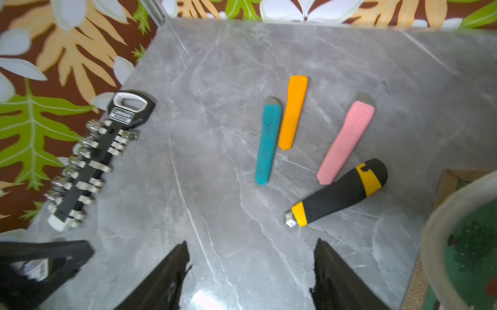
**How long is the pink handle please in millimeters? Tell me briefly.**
around 142 mm

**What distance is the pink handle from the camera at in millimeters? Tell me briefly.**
Roughly 279 mm.

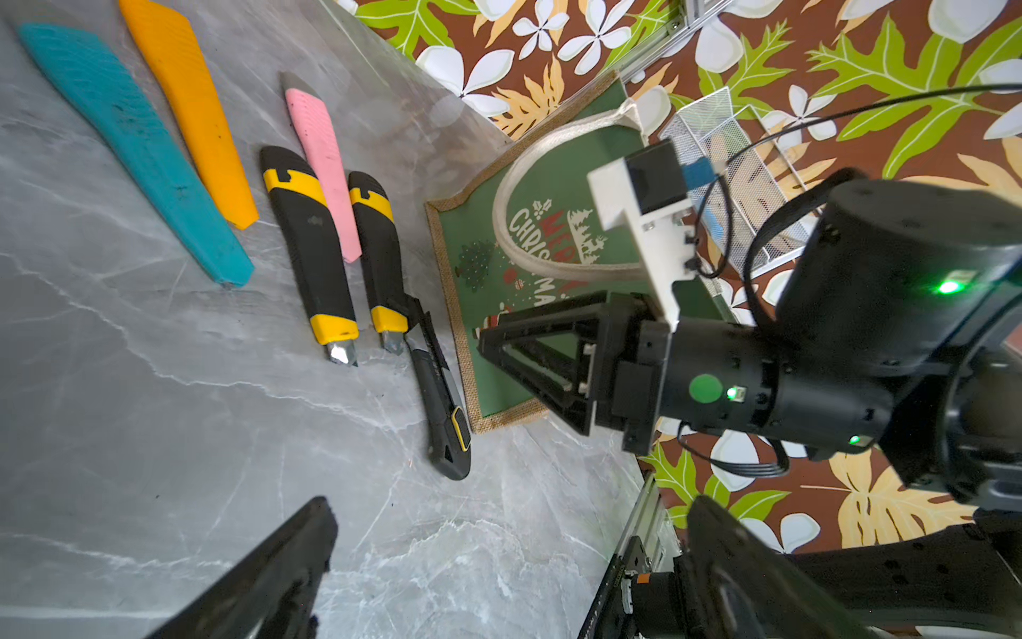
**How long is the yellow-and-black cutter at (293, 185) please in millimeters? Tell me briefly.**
around 159 mm

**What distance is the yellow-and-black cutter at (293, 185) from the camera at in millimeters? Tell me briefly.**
Roughly 259 mm.

